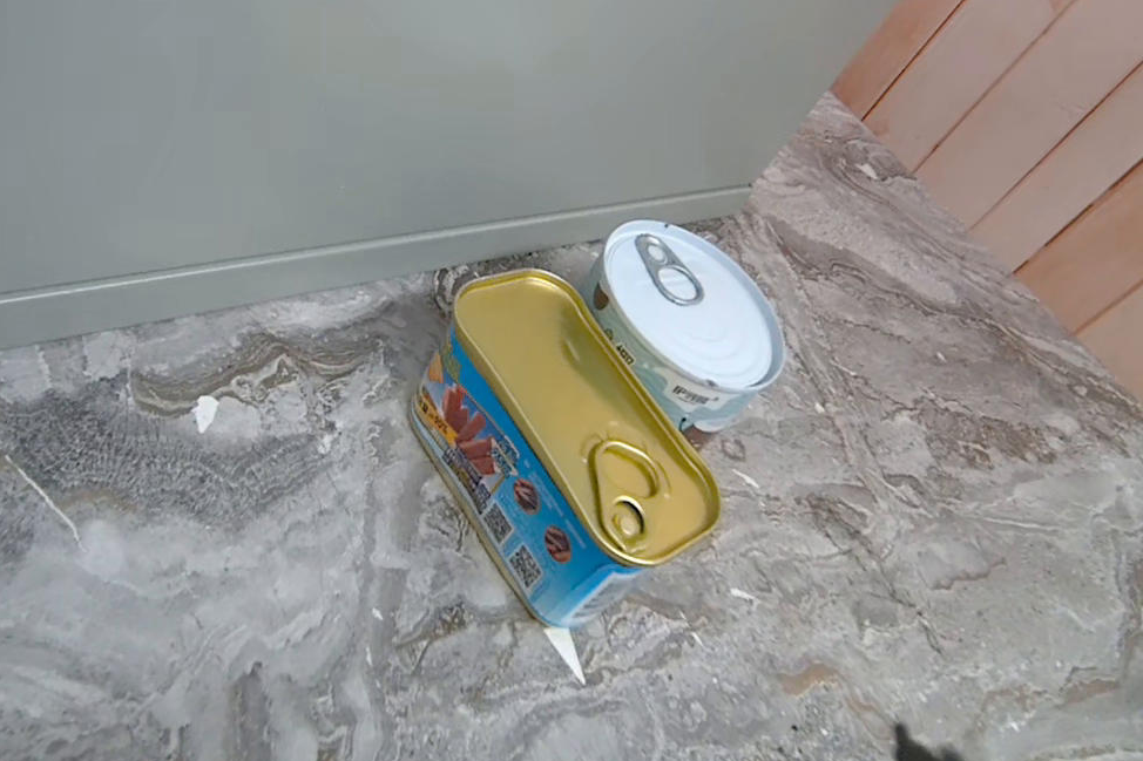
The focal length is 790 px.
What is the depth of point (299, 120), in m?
0.229
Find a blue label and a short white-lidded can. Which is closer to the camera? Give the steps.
Blue label: at (565, 573), depth ≈ 23.4 cm
Short white-lidded can: at (690, 319), depth ≈ 27.9 cm
Compare the depths: 23.4 < 27.9
Closer to the camera: blue label
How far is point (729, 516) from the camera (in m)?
0.317
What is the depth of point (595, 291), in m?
0.276
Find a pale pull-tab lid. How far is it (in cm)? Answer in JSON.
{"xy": [620, 461], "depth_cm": 24.2}
